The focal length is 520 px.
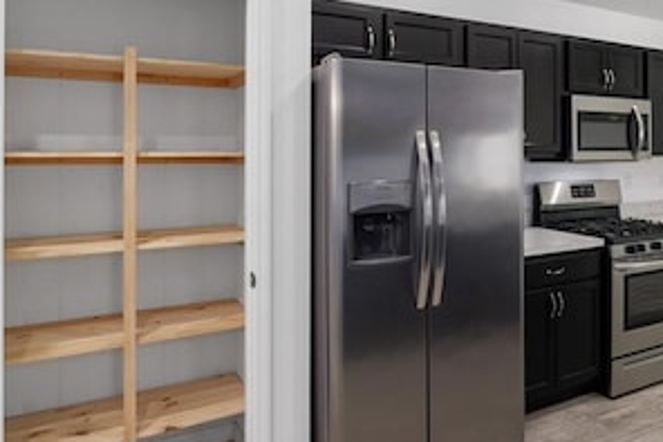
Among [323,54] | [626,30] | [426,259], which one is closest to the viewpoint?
[426,259]

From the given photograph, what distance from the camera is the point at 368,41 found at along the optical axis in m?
2.71

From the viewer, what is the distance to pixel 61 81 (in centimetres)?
257

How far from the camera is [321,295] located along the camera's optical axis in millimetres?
2285

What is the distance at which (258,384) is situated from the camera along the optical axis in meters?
2.29

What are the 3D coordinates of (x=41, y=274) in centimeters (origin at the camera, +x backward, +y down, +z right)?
(-266, 20, -122)

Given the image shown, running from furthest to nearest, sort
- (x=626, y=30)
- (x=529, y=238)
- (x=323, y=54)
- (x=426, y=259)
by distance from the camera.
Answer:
(x=626, y=30) > (x=529, y=238) > (x=323, y=54) > (x=426, y=259)

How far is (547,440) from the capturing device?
109 inches

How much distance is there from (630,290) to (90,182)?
3.03 m

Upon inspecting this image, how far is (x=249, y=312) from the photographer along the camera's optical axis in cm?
227

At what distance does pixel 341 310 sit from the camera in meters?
2.18

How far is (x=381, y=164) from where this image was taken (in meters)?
2.15

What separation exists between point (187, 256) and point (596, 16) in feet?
11.4

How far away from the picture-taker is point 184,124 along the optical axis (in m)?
2.75

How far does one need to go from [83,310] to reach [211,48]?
1358 millimetres

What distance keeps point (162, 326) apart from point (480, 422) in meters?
1.48

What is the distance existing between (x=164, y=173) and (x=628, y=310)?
109 inches

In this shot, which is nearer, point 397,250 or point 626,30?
point 397,250

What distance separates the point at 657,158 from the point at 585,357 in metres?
2.05

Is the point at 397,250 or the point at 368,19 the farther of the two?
the point at 368,19

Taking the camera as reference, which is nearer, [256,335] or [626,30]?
[256,335]

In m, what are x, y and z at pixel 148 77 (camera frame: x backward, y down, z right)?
(-2.62, -0.70, -0.82)

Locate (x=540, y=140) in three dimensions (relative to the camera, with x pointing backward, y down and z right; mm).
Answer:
(-3196, -531, 1388)
